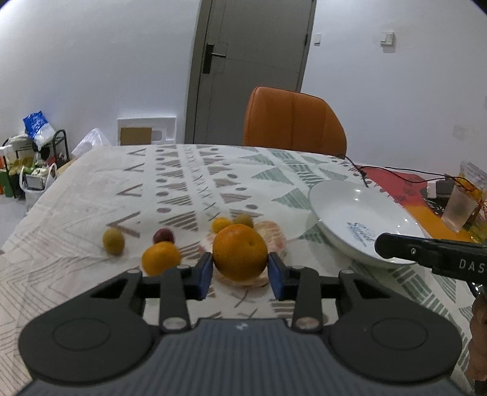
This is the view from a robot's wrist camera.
### If the two objects were actually the same size, which would look smaller in the image, the green-yellow fruit located at (114, 241) or the orange located at (239, 248)?
The green-yellow fruit

### Drag the green-yellow fruit located at (114, 241) horizontally toward the nearest side edge of the frame. Which of its sides is at the back, left or right?
Right

### If the robot shifts sideways to the camera's right, does it go away from or toward the white plate located at (354, 213)?
Toward

### From the camera's view, which side of the green-yellow fruit located at (114, 241) should you push, left or right, to slide it away from the orange located at (239, 248)?
Right

### Pushing the rack located at (60, 136) from its left side in the image, would it travel toward the edge or the middle of the photo?
The middle

